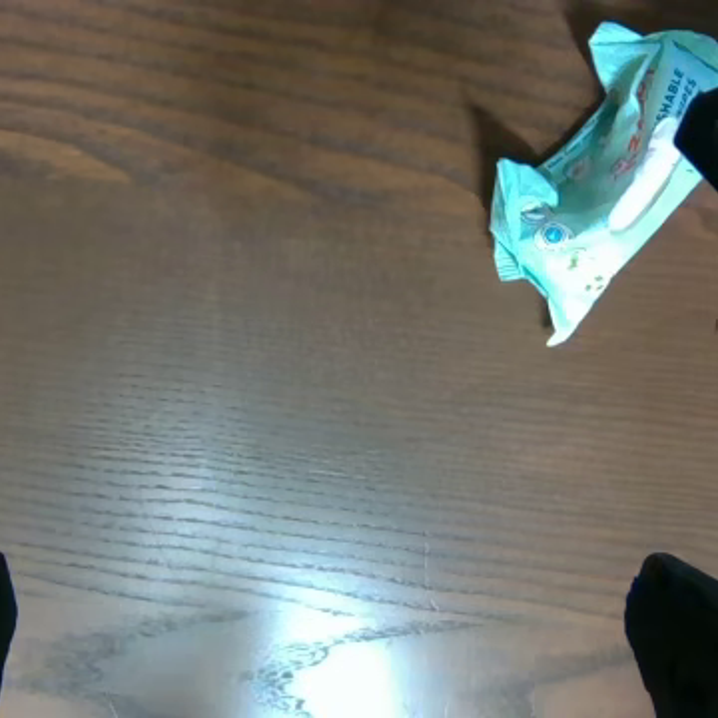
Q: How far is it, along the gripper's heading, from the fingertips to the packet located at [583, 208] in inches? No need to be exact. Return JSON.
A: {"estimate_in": 7}
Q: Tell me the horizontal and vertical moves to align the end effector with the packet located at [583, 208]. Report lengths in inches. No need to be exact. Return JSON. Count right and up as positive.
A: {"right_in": 4, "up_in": 1}
